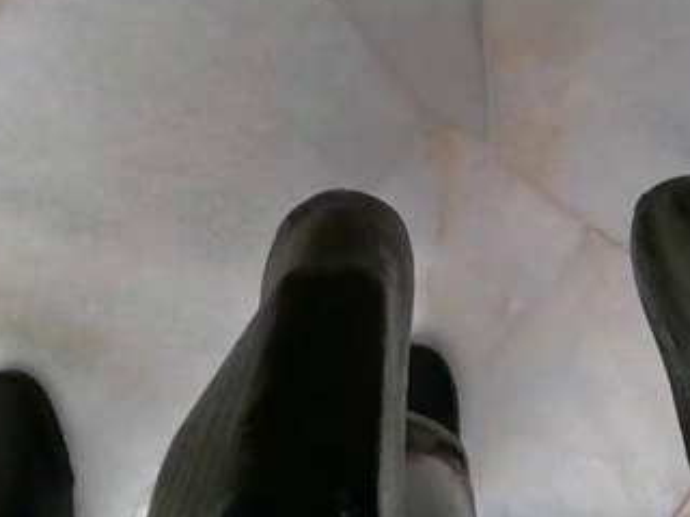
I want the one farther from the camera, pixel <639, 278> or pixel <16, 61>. pixel <16, 61>
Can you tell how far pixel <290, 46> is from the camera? 65.3 cm
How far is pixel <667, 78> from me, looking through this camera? 62.5 cm
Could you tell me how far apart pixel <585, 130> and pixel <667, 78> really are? 7.4 cm
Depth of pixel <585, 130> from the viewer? 62.9 cm
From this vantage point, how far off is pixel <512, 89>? 63.6 cm
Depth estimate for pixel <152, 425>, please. 65.7 cm
